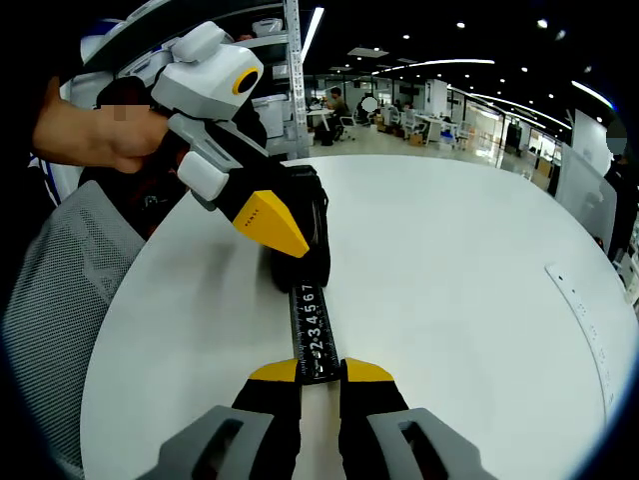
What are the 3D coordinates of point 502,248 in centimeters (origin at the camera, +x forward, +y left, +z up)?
(20.6, -24.1, 0.9)

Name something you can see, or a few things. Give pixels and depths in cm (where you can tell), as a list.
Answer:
- blade (311, 322): 13.4 cm
- case (302, 228)

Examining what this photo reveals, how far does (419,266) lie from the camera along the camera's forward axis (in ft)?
0.632

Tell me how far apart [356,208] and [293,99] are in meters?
0.766

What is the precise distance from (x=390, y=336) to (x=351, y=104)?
6.019 metres

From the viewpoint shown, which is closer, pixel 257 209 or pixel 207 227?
pixel 257 209

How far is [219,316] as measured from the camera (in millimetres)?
160

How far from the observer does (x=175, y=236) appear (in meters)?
0.264

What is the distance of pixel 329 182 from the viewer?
36.0 centimetres

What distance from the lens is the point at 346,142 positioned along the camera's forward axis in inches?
151.09

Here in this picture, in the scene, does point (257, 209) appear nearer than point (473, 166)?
Yes

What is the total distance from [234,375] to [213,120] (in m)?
0.194

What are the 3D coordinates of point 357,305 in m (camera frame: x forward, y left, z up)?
(0.165, -0.029, -0.040)

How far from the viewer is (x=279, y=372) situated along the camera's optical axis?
85 millimetres

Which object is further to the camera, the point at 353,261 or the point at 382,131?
the point at 382,131

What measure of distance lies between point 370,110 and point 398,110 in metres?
0.774

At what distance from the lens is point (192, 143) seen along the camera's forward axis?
97 mm

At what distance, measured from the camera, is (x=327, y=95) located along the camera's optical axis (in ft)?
13.360
